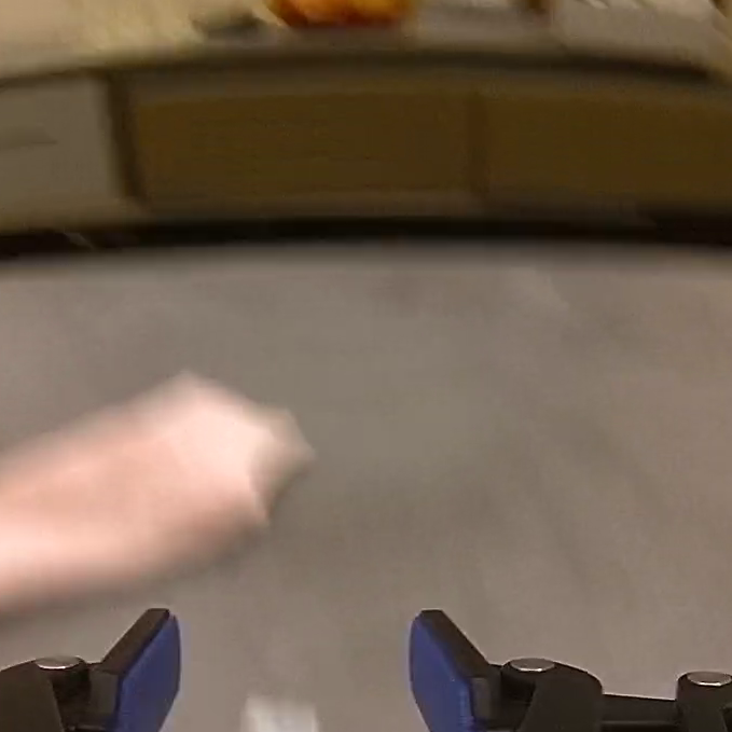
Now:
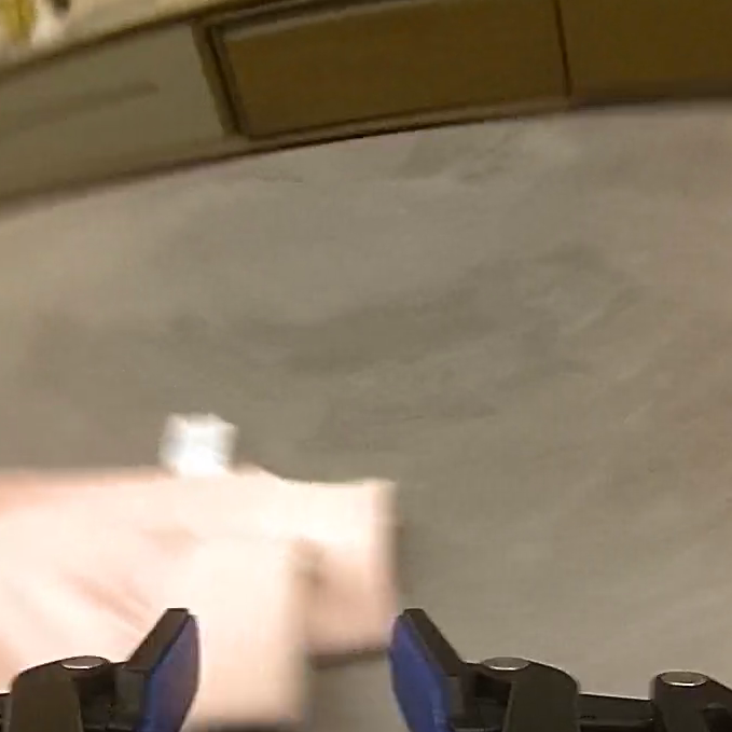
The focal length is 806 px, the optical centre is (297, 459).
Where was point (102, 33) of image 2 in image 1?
[6, 75]
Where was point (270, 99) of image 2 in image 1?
[171, 169]
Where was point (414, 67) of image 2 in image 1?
[323, 151]
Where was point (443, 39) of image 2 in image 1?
[358, 125]
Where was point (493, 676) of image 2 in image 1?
on the gripper
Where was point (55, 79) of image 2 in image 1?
out of view
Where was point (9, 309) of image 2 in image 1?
out of view
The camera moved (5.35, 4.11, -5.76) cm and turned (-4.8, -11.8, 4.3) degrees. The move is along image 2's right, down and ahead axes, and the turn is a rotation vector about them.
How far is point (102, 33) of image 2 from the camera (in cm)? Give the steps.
Same point in image 1: (6, 75)
Lens distortion: too large to triangulate
Estimated depth ≈ 127.9 cm
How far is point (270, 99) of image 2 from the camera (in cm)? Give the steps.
Same point in image 1: (171, 169)
Lens distortion: too large to triangulate
Estimated depth ≈ 129.0 cm
